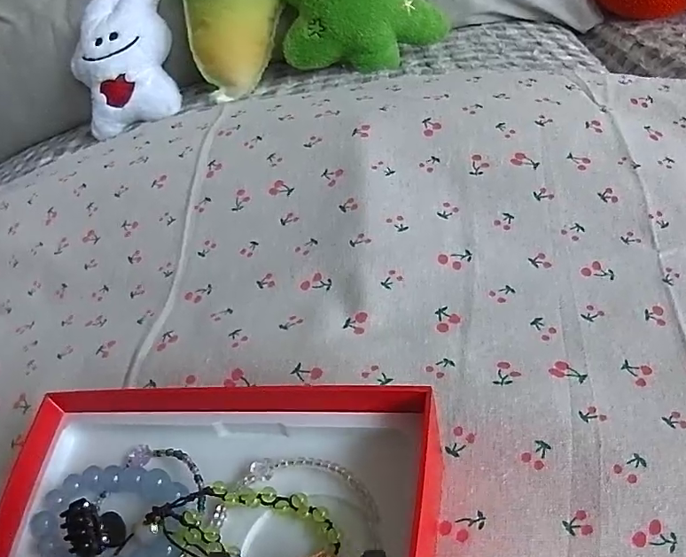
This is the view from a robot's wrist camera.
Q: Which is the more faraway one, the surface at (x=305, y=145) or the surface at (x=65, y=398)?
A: the surface at (x=305, y=145)
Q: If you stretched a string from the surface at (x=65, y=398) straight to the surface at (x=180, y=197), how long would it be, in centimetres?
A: 19.9 cm
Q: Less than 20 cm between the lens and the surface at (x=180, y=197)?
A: no
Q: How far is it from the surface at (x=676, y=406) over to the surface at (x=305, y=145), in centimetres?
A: 28.2 cm
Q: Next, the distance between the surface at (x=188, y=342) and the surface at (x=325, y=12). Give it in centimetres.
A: 37.2 cm
